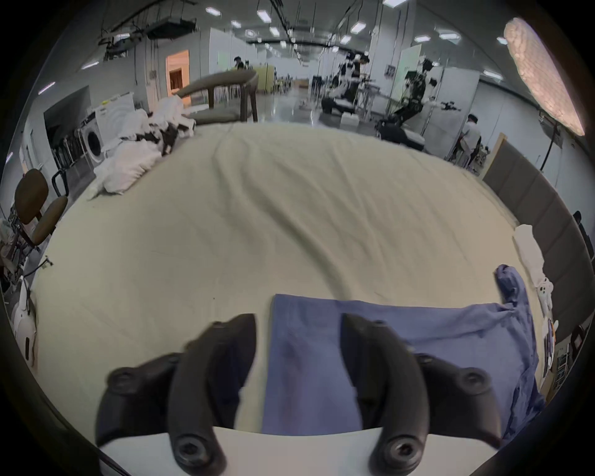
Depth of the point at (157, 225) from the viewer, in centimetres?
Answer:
The point at (157, 225) has a depth from the camera of 21.5 cm.
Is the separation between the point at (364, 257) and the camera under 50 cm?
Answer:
yes
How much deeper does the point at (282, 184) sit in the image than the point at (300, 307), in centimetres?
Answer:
The distance from the camera to the point at (282, 184) minus the distance to the point at (300, 307) comes out to 13.7 cm.
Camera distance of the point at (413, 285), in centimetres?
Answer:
Looking through the camera, the point at (413, 285) is about 19.1 cm away.
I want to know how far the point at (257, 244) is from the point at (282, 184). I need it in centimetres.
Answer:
The estimated distance from the point at (282, 184) to the point at (257, 244) is 13.8 cm.
